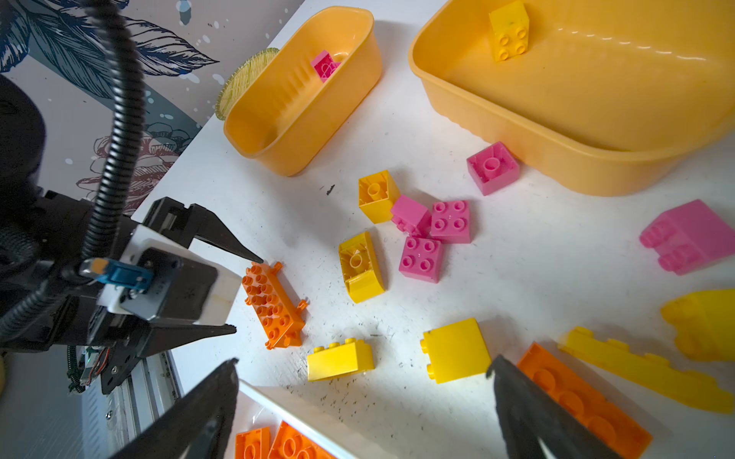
Say right or left: which way should the yellow block at column 670, row 378 move to be centred horizontally in this photo? Return JSON.

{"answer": "left"}

Looking at the gripper camera image, is the small pink studded plastic cube at column 422, row 257 narrower than 4.6cm? Return JSON.

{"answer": true}

The yellow block at column 670, row 378 is the destination. Which way should the yellow-orange plastic tub at column 261, row 132 be pushed: left or right? Return JSON.

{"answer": "right"}

Taking the yellow-orange plastic tub at column 261, row 132 as the fixed target, in which direction, right or left, must the small pink studded plastic cube at column 422, row 257 travel within the frame? Return JSON.

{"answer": "left"}

If the yellow-orange plastic tub at column 261, row 132 were slid to the yellow block at column 670, row 378, which way would it move in the image, down or up? Return JSON.

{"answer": "down"}

